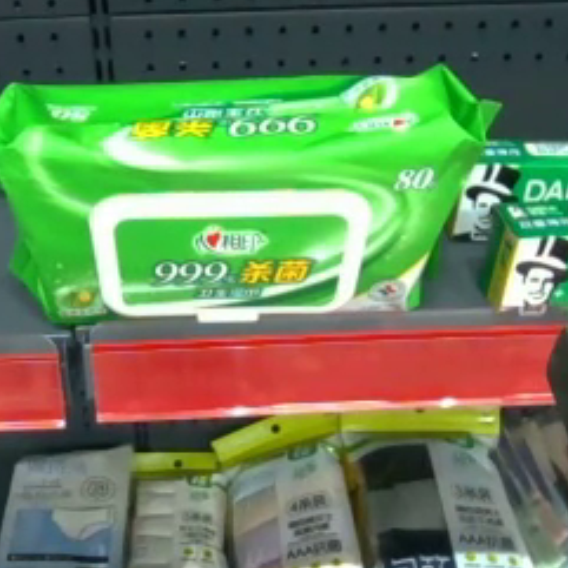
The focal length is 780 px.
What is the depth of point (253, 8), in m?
0.55
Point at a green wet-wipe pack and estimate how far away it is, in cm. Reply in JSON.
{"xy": [227, 201], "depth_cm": 30.7}
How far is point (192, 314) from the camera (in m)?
0.37
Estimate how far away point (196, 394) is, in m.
0.38
